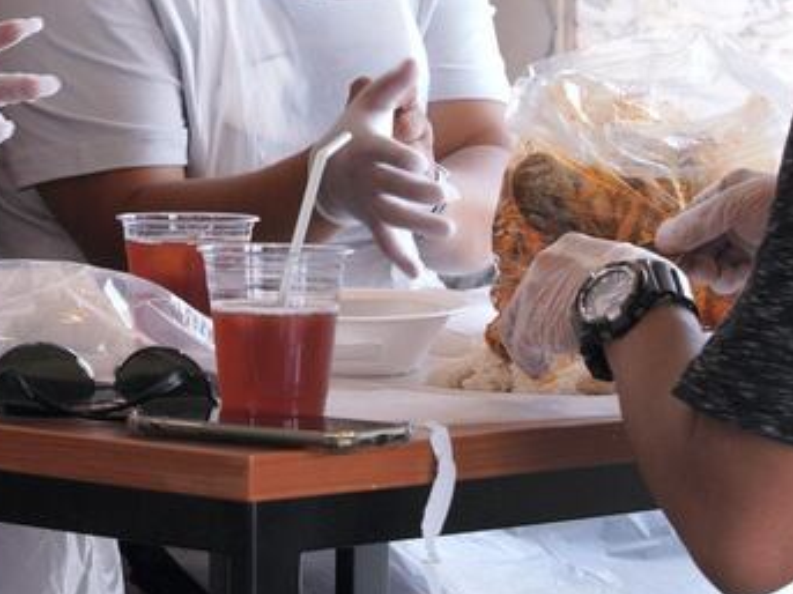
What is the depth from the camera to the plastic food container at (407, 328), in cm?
257.8
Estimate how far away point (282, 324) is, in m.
2.355
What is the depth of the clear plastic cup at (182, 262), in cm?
268.0
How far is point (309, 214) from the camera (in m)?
2.399
